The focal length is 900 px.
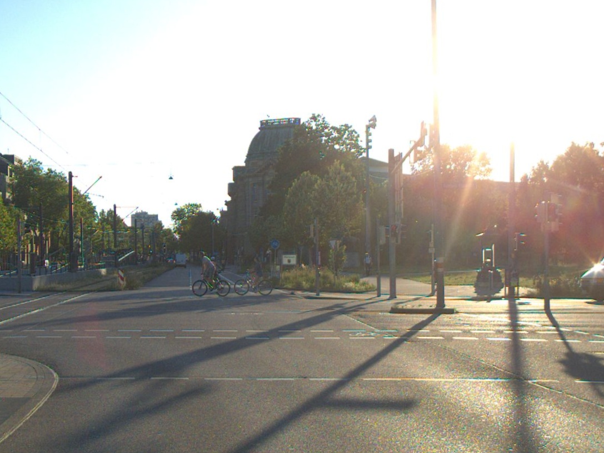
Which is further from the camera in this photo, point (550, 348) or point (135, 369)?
point (550, 348)

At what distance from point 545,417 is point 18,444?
5168mm

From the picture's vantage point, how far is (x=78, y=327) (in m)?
20.5

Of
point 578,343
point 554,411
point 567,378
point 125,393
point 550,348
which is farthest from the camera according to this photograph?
point 578,343

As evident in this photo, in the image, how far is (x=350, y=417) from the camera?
892cm

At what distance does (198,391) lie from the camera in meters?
10.6

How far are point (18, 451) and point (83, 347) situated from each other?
8.68 metres

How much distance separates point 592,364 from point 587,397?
3842 mm

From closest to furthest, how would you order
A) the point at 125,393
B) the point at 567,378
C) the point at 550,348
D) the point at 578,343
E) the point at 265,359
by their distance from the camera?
the point at 125,393 < the point at 567,378 < the point at 265,359 < the point at 550,348 < the point at 578,343

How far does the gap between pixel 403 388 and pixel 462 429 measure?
8.87ft

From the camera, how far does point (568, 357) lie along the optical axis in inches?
597

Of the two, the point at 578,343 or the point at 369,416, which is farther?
the point at 578,343

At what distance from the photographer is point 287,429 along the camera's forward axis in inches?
328

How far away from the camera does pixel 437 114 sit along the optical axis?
90.9ft

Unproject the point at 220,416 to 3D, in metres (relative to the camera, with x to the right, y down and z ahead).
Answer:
(-0.82, 1.82, 8.94)

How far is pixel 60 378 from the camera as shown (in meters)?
11.4

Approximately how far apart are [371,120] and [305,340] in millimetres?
58564

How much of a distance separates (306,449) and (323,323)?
1448 cm

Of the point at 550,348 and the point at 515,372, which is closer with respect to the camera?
the point at 515,372

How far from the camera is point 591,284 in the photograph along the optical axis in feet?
119

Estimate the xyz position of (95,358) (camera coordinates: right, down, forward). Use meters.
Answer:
(-3.26, 1.99, 13.93)

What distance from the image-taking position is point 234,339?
17.6 m

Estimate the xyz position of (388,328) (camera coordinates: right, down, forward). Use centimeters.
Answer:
(197, 222, 2077)
